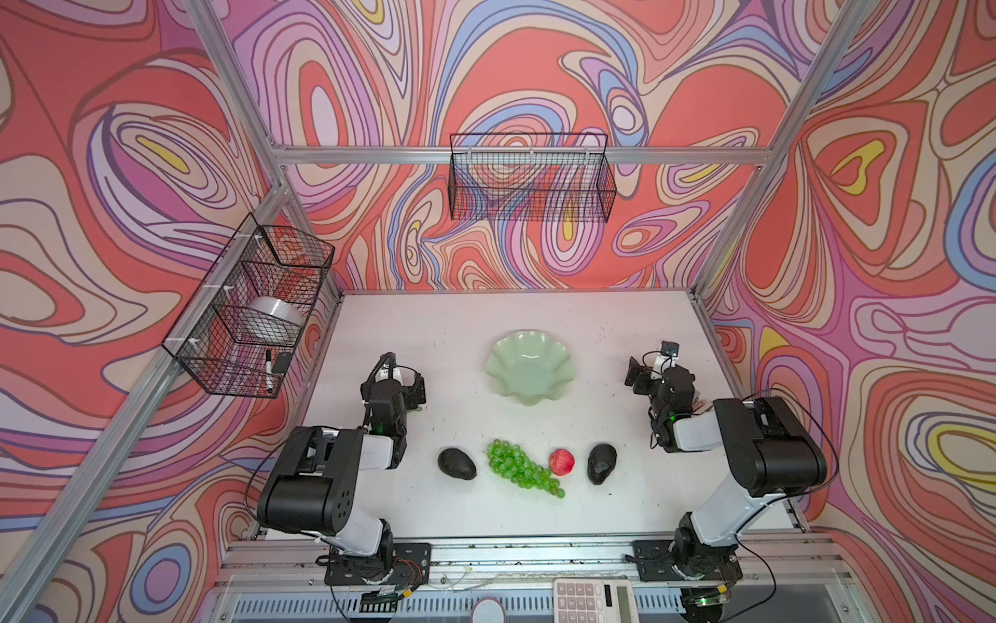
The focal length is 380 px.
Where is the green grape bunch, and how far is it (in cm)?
(507, 459), 82.8 cm
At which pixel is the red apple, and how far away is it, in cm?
(561, 461), 83.4 cm
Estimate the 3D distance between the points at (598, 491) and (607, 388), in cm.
27.2
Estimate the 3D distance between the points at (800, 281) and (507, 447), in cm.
76.2
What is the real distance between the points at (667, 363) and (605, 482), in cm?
29.5
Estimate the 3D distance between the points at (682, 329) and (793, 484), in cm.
71.2
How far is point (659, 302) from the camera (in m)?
1.25
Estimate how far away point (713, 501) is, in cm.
61.4
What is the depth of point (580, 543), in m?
0.78
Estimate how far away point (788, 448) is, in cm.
49.6
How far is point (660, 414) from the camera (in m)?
0.78
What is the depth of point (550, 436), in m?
0.93
